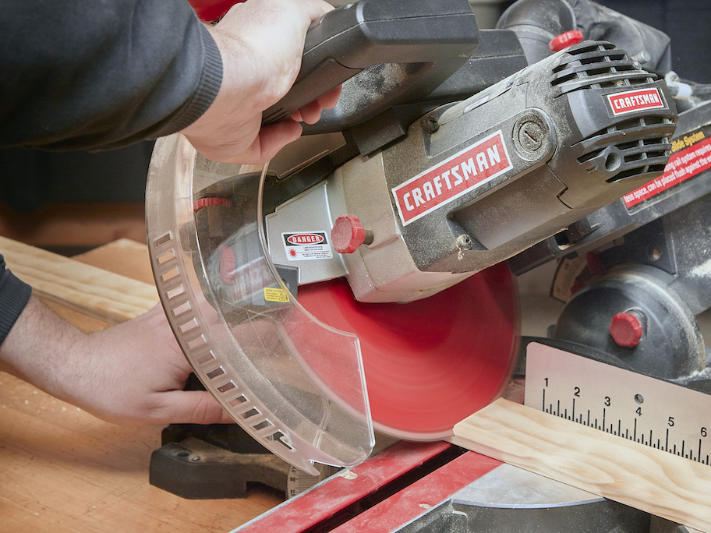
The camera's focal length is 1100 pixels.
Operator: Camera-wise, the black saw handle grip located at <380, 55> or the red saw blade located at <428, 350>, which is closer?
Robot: the black saw handle grip
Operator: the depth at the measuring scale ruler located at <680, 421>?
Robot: 897 mm
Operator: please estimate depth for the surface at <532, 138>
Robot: 791 mm
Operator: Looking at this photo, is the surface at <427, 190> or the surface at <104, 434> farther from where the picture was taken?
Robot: the surface at <104, 434>
